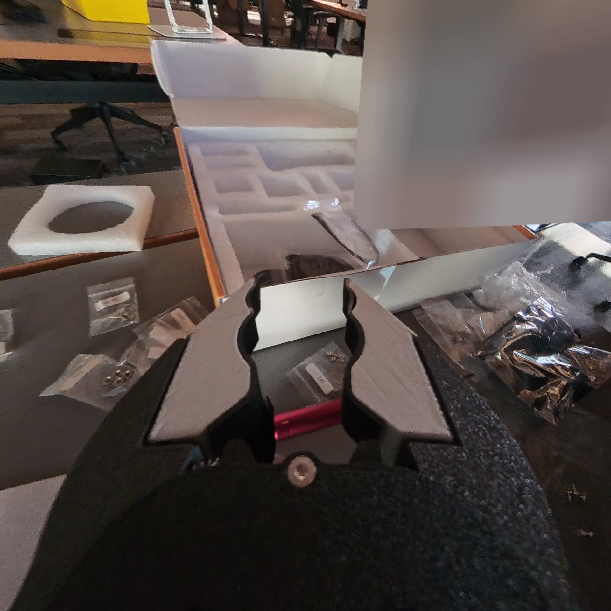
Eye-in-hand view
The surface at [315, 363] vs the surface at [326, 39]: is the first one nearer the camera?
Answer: yes
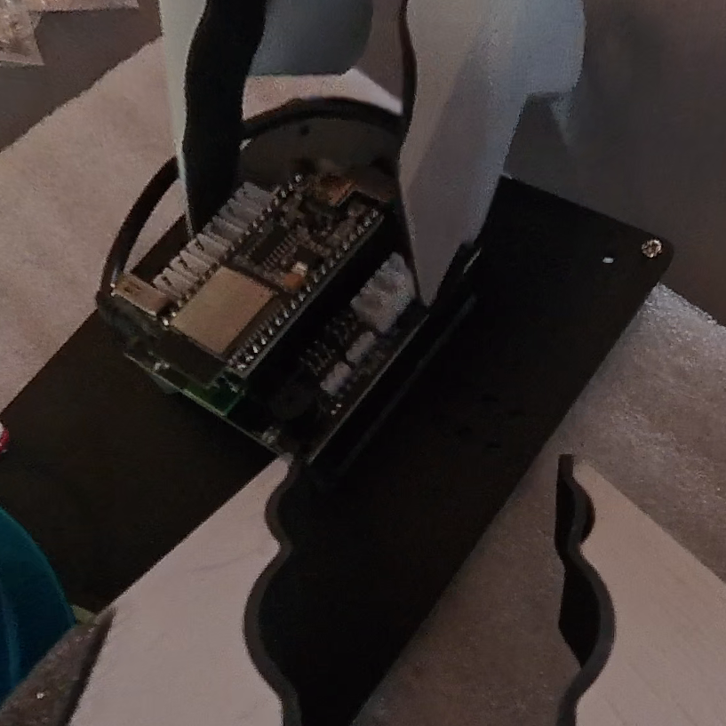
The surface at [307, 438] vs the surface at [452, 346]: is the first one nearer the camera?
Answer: yes
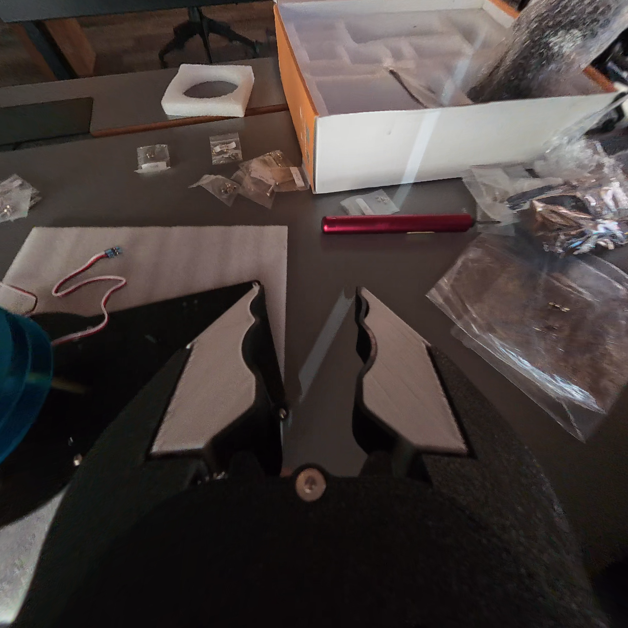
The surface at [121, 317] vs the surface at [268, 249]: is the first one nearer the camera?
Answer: yes
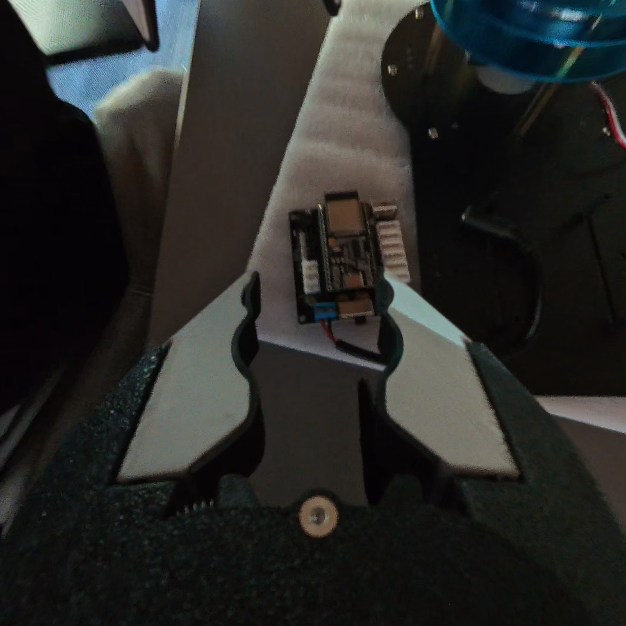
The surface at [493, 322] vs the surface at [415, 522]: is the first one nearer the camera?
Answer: no
